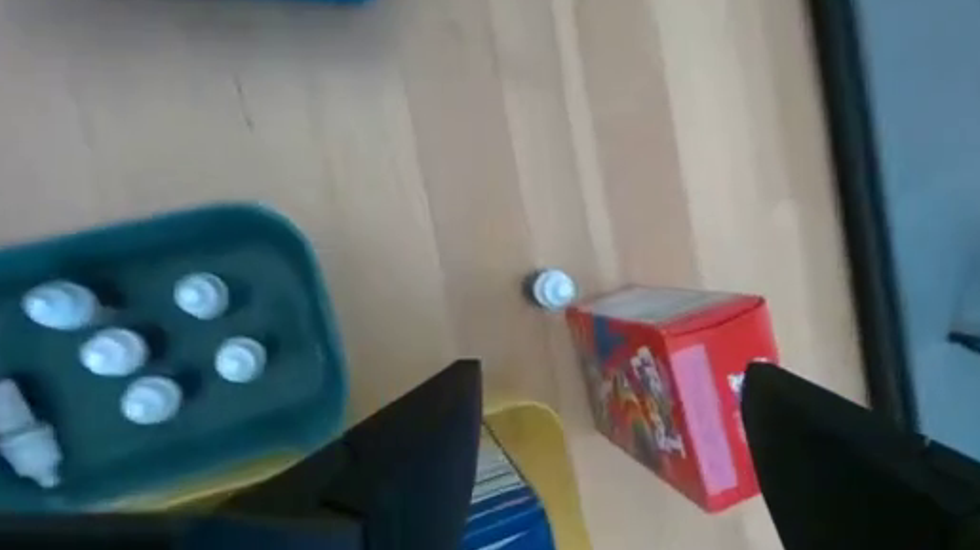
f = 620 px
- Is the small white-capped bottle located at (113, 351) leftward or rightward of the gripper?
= left
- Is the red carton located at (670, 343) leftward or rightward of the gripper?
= right
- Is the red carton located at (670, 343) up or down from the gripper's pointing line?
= down
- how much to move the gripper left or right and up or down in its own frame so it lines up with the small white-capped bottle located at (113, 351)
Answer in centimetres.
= left: 18; down: 5
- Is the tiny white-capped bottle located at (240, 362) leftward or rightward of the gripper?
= left
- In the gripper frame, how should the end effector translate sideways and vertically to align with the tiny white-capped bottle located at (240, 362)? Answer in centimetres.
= left: 14; down: 6
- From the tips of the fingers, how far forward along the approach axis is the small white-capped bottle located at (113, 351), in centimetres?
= 12
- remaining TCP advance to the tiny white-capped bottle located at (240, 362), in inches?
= 5
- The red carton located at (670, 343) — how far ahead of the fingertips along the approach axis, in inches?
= 4
